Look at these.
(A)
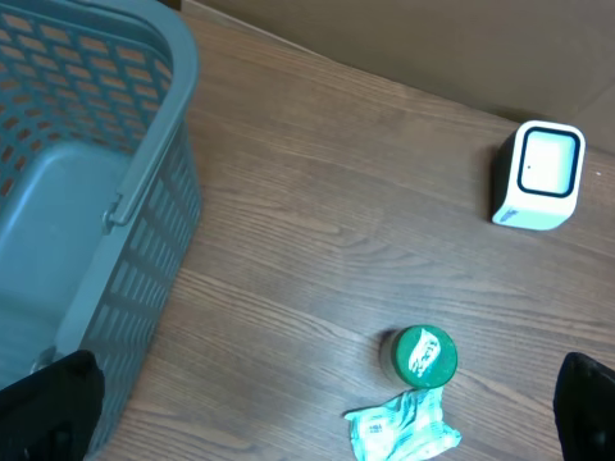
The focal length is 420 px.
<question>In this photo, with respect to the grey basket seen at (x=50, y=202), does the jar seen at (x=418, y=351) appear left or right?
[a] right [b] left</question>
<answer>[a]</answer>
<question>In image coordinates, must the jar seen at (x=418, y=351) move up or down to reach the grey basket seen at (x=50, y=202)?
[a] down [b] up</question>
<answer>[b]</answer>
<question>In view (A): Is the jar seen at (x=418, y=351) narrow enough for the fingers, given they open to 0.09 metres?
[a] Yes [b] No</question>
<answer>[a]</answer>
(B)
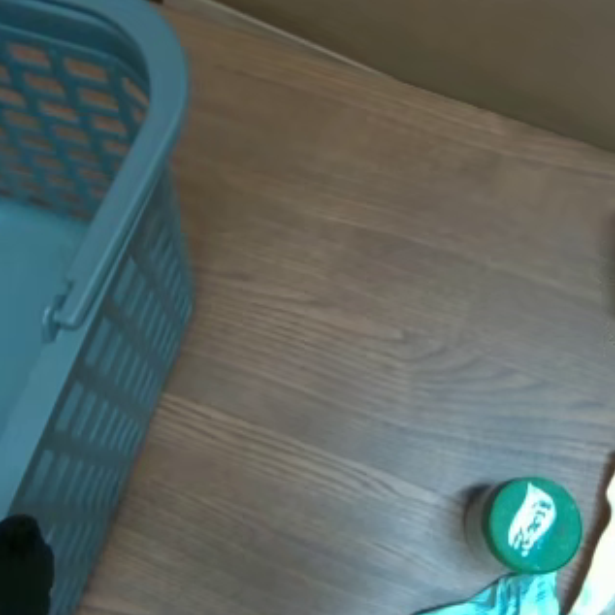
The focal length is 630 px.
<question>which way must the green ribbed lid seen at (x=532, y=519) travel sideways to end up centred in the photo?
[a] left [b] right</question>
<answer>[a]</answer>
